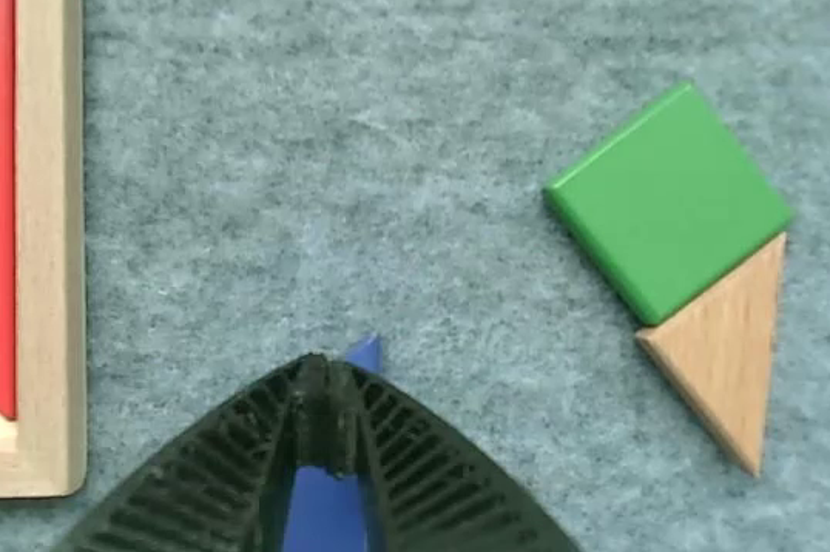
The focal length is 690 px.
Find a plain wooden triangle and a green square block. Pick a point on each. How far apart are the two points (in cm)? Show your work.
Plain wooden triangle: pixel (713, 347), depth ~ 13.5 cm
Green square block: pixel (668, 204), depth ~ 13.5 cm
Offset across the image ~ 2.9 cm
Depth offset = 13.5 - 13.5 = 0.0 cm
Total distance = sqrt(offset across the image**2 + depth offset**2) = sqrt(2.9**2 + 0.0**2) = 2.9 cm
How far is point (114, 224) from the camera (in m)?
0.146
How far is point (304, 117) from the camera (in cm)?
14.5
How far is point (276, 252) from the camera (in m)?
0.145
